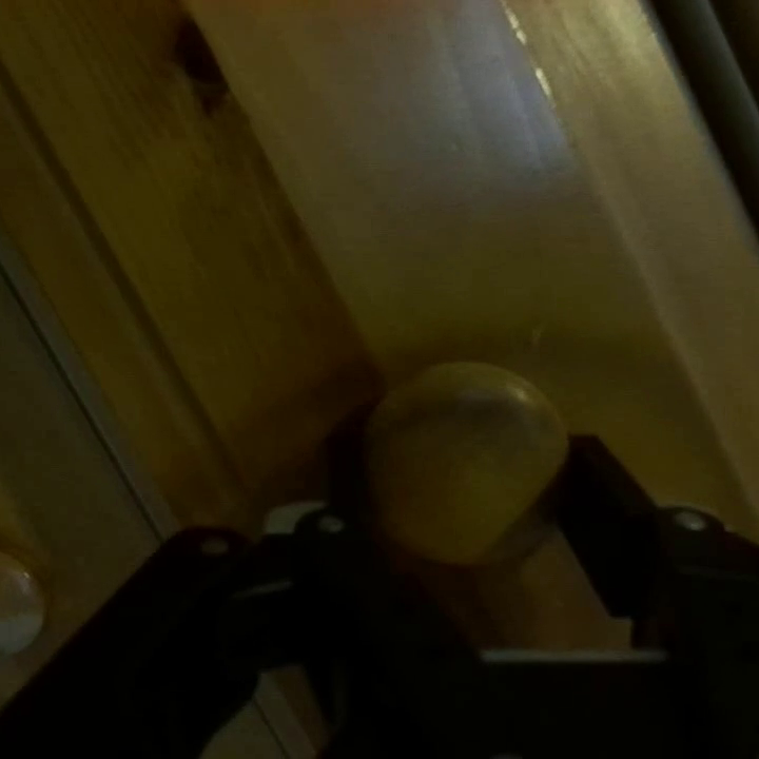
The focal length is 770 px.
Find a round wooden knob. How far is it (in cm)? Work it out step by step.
Position in the image: (463, 439)
Edges: (388, 533), (522, 378)
Apparent size = sqrt((522 - 388)^2 + (533 - 378)^2) = 205 px
Physical size: about 4.3 cm
Distance from the camera = focal length * physical size / apparent size = 770 * 4.3 / 205 = 16.2 cm
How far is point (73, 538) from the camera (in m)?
0.314
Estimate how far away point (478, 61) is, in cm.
16.4
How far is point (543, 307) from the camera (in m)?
0.170
